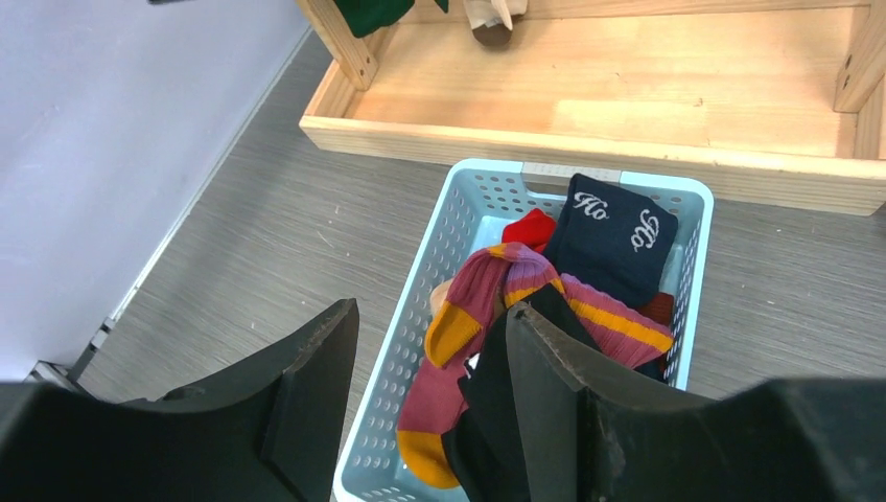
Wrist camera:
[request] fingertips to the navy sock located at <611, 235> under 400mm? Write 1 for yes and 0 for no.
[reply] 1
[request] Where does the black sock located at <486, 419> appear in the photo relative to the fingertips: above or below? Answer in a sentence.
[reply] In the photo, the black sock located at <486, 419> is below the fingertips.
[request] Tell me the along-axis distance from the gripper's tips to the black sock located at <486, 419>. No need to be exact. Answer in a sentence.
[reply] Depth-wise, along the approach, the black sock located at <486, 419> lies in front of the fingers by 36mm.
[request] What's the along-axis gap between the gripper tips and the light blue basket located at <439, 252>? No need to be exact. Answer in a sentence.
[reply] To be level with the light blue basket located at <439, 252>, the gripper must still advance 181mm.
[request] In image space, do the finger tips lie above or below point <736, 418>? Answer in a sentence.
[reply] In the image, the finger tips are above point <736, 418>.
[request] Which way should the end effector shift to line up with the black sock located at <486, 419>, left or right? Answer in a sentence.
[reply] To bring the tool in line with the black sock located at <486, 419>, nudge it right.
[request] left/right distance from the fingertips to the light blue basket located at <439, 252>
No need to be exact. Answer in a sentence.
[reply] I need to move sideways to line up with the light blue basket located at <439, 252>, and the move is 5mm to the right.
